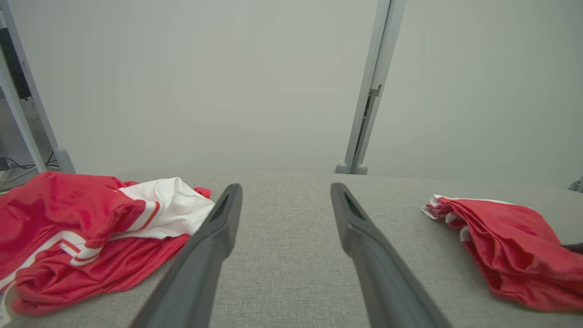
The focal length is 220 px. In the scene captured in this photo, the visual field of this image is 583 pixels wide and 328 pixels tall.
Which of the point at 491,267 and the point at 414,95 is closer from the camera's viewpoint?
the point at 491,267

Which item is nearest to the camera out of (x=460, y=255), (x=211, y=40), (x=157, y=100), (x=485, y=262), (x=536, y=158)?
(x=485, y=262)

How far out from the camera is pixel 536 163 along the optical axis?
31.50 inches

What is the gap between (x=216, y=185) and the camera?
14.10 inches

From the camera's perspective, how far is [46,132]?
0.669 meters

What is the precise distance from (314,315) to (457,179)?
2.895 feet

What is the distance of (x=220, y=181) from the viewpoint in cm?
37.2

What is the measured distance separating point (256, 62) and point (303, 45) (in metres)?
0.136

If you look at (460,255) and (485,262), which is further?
(460,255)

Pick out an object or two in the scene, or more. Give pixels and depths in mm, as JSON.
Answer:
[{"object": "red garment", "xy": [505, 241], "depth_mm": 199}]

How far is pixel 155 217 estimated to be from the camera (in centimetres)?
19.7

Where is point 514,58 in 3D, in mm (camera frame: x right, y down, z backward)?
(664, -343, -628)

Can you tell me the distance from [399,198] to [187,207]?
1.017 feet

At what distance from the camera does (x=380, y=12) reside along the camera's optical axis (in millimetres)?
573

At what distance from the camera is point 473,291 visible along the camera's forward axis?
0.211m

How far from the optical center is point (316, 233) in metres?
0.267

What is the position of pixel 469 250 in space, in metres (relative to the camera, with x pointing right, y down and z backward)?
(0.205, 0.089, -0.250)

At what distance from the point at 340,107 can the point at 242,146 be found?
1.088 ft
